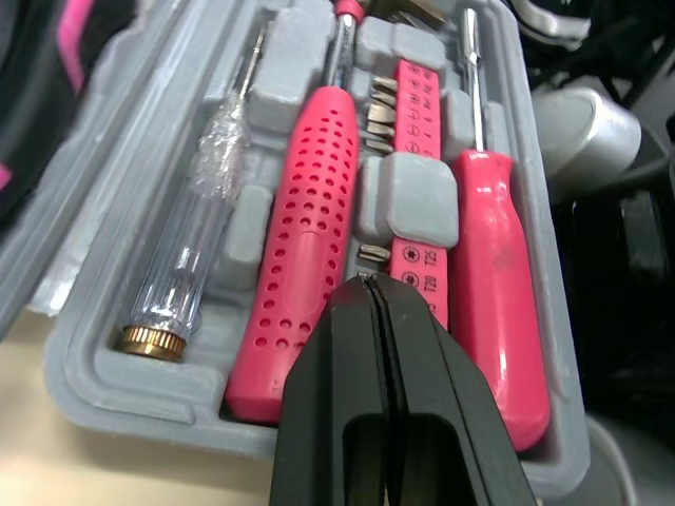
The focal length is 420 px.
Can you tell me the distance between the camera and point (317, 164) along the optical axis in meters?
0.11

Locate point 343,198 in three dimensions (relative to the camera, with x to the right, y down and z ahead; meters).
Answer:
(0.002, -0.015, 0.112)

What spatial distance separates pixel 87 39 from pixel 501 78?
142 millimetres

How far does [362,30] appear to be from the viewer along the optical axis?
5.95 inches

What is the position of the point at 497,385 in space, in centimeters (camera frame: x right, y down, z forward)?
(3.7, 3.0, 9.3)

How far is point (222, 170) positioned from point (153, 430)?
0.07 meters

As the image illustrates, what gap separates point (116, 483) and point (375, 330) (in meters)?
0.07

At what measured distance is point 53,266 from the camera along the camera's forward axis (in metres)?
0.09

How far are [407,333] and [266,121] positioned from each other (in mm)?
85

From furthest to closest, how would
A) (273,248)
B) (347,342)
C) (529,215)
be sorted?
(529,215)
(273,248)
(347,342)

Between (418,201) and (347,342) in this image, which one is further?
(418,201)

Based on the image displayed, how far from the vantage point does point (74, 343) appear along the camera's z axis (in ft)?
0.27

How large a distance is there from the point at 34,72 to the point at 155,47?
0.03 metres

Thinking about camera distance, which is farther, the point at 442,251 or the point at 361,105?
the point at 361,105

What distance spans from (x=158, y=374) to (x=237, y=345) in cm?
2.0

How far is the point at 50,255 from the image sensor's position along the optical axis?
0.09 m

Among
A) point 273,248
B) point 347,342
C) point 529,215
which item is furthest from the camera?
point 529,215

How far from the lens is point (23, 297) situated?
0.290ft

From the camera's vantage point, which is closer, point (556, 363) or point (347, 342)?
point (347, 342)

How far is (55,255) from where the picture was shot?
9.3cm

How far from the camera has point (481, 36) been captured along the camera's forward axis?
173 millimetres

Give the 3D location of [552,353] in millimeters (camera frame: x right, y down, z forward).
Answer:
(56, 26, 106)

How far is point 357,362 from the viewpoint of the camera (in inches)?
2.47
